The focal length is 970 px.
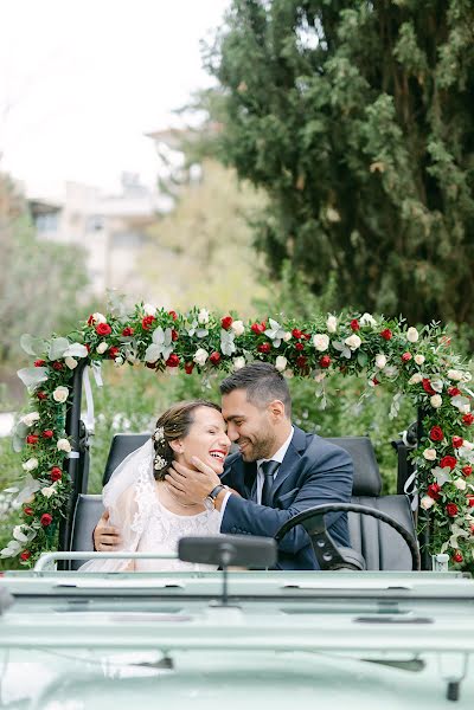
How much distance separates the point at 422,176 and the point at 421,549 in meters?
5.63

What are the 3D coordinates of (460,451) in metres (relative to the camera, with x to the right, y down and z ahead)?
(1.08, 0.47, 4.70)

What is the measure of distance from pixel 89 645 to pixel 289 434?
2.76m

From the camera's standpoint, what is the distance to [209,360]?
492cm

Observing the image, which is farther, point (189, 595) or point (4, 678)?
point (189, 595)

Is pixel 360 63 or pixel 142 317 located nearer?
pixel 142 317

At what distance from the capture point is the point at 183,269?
26.2 metres

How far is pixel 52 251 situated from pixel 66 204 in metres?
18.0

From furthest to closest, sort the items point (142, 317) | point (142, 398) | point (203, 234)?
point (203, 234) → point (142, 398) → point (142, 317)

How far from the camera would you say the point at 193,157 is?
1875cm

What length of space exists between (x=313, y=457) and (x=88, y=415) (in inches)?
48.1

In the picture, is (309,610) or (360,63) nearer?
(309,610)

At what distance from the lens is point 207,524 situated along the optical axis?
168 inches

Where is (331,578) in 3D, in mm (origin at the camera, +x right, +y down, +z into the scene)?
(267, 634, 2752)

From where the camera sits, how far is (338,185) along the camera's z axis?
10.0m

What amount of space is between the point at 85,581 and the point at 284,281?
7257mm

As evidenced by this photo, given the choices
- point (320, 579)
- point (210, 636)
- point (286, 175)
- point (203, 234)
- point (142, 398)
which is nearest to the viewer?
point (210, 636)

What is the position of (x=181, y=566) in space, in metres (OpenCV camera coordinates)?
(-0.23, 0.88, 4.02)

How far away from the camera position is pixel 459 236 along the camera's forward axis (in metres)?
9.15

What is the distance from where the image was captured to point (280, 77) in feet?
33.6

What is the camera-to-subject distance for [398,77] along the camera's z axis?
966 cm

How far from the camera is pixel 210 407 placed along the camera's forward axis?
4352 mm

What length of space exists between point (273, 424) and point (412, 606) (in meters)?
2.18
